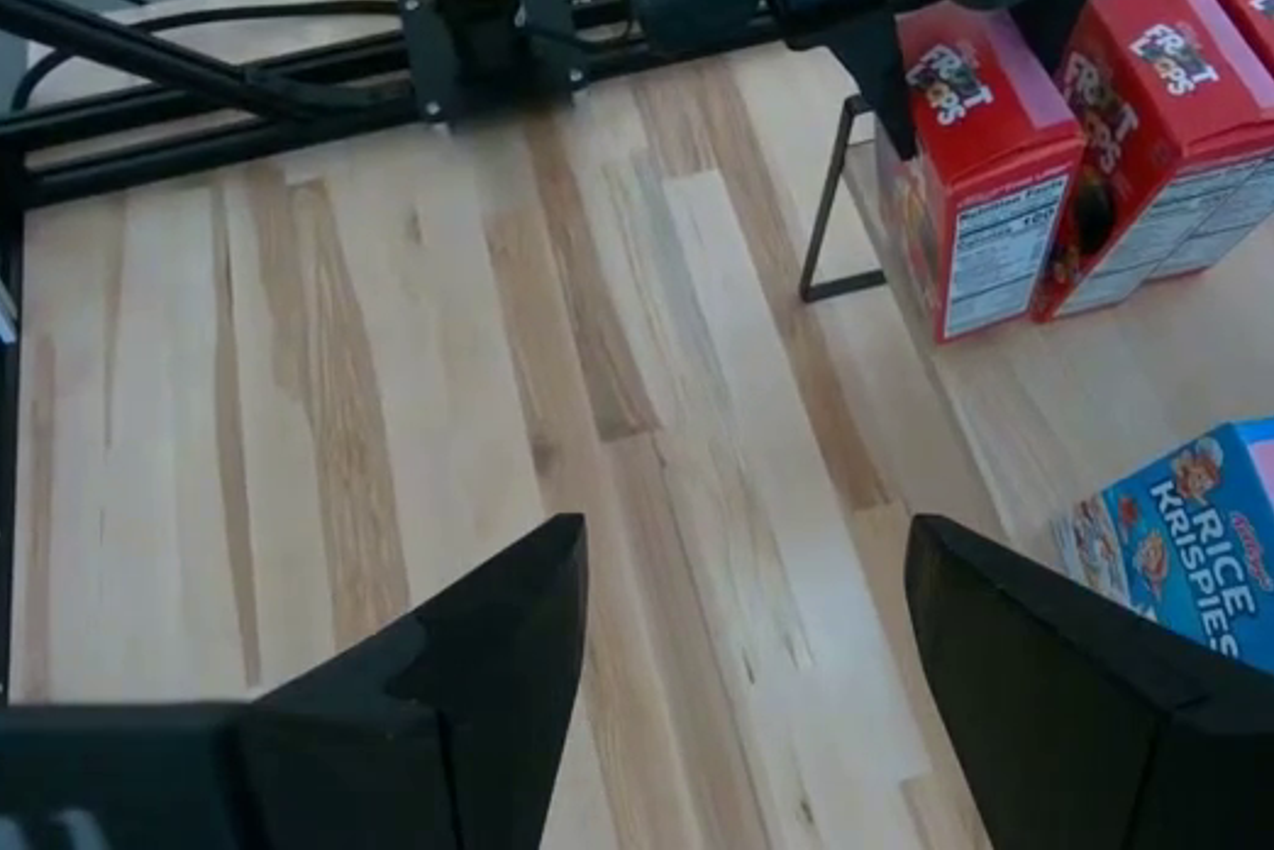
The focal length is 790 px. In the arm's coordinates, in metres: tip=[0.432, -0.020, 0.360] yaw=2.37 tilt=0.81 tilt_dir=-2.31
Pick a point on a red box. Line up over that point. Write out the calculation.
Red box: at (970, 201)
Going straight down, the gripper lands at: (723, 732)
Gap right in the picture ≈ 0.078 m
Gap up in the picture ≈ 0.139 m
Picture right, in the arm's axes = (cos(yaw), sin(yaw)) = (cos(2.37), sin(2.37)) = (-0.717, 0.697)
Picture up, in the arm's axes = (-sin(yaw), cos(yaw)) = (-0.697, -0.717)
Move = gap right * picture right + gap up * picture up = 0.078 * (-0.717, 0.697) + 0.139 * (-0.697, -0.717) = (-0.153, -0.045) m
New position = tip + move = (0.432, -0.020) + (-0.153, -0.045) = (0.279, -0.065) m
Length of the move = sqrt((-0.153)^2 + (-0.045)^2) = 0.159 m
Already lined up (within 0.02 m)? 0.159 >= 0.02, so no
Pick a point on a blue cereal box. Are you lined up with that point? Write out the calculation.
Blue cereal box: at (1263, 543)
Going straight down, the gripper lands at: (723, 732)
Gap right in the picture ≈ 0.144 m
Gap up in the picture ≈ 0.030 m
Picture right, in the arm's axes = (cos(yaw), sin(yaw)) = (cos(2.37), sin(2.37)) = (-0.717, 0.697)
Picture up, in the arm's axes = (-sin(yaw), cos(yaw)) = (-0.697, -0.717)
Move = gap right * picture right + gap up * picture up = 0.144 * (-0.717, 0.697) + 0.030 * (-0.697, -0.717) = (-0.124, 0.079) m
New position = tip + move = (0.432, -0.020) + (-0.124, 0.079) = (0.308, 0.059) m
Length of the move = sqrt((-0.124)^2 + 0.079^2) = 0.147 m
Lined up (within 0.02 m)? 0.147 >= 0.02, so no
